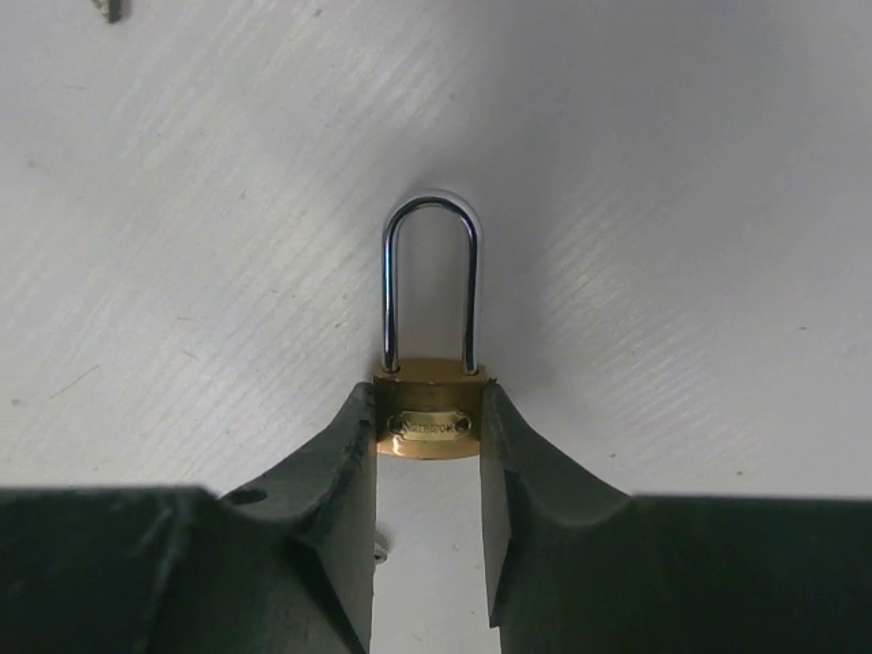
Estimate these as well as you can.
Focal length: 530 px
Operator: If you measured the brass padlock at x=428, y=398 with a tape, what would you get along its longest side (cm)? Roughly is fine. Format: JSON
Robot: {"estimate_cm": 7}
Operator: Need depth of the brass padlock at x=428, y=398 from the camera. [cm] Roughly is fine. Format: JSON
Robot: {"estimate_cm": 14}
